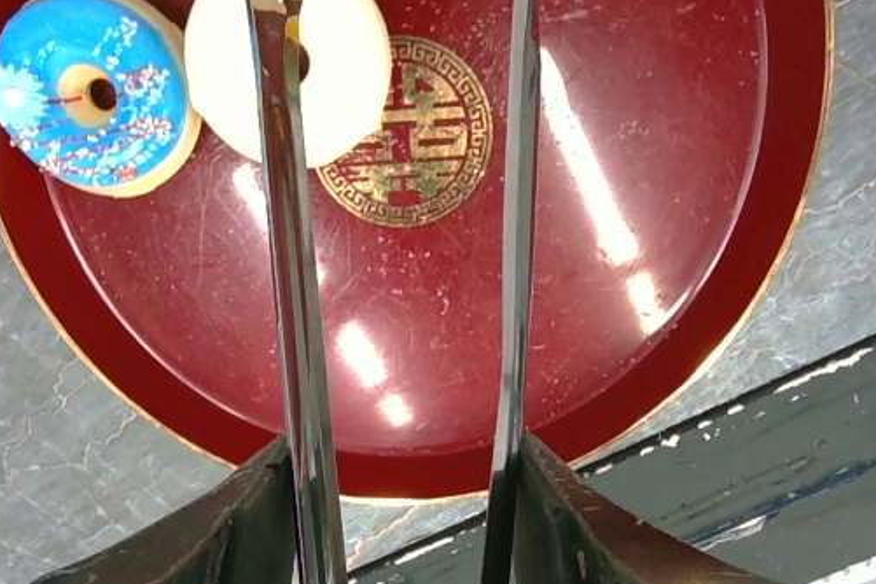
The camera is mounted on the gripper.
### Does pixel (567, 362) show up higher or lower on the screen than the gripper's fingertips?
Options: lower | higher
higher

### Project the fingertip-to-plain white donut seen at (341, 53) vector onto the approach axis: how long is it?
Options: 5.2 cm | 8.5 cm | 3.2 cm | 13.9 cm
13.9 cm

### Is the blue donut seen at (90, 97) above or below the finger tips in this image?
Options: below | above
above

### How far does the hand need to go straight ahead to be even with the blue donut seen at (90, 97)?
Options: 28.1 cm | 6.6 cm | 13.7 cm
13.7 cm

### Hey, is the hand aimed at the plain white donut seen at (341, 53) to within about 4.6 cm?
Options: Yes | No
Yes

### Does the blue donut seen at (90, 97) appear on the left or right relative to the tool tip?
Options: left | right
left

